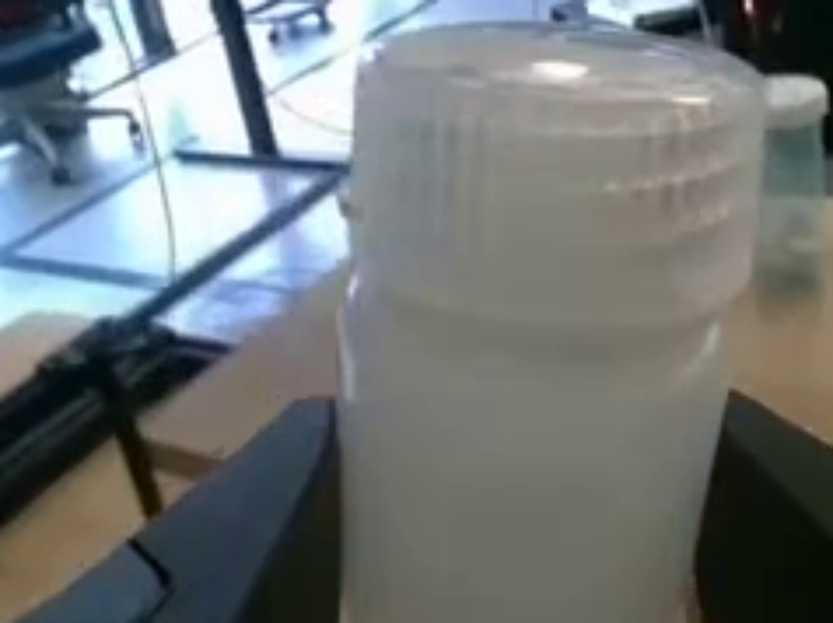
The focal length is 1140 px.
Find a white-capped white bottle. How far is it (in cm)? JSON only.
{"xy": [540, 316], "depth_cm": 8.2}
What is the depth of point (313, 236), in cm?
300.8
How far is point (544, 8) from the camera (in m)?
4.205
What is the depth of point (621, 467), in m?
0.088
